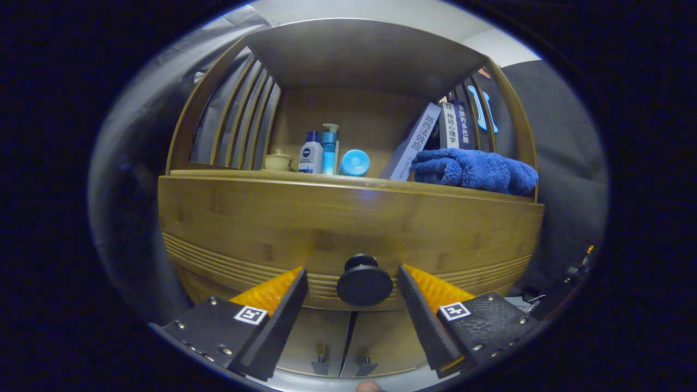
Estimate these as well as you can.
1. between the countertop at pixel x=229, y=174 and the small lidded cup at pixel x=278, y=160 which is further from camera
It's the small lidded cup.
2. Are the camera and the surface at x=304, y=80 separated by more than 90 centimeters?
No.
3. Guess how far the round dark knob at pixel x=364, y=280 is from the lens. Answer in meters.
Its depth is about 0.104 meters.
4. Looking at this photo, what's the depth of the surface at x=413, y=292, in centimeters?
The surface at x=413, y=292 sits about 9.7 centimeters away.
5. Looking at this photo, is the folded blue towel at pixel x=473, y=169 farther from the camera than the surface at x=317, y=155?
No.
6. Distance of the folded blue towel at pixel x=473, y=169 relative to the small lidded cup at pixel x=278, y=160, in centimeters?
Roughly 38.8 centimeters in a straight line.
